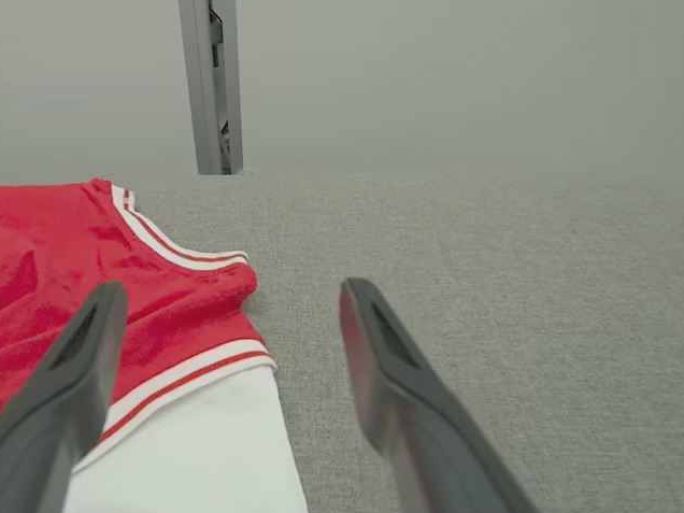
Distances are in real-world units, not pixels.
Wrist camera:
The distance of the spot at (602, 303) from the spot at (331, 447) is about 18 cm.
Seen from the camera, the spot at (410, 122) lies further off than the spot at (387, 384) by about 65 cm.
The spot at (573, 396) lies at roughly 26 cm from the camera.
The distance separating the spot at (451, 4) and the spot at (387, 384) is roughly 67 cm.
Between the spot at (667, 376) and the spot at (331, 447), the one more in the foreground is the spot at (331, 447).
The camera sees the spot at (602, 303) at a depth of 32 cm.
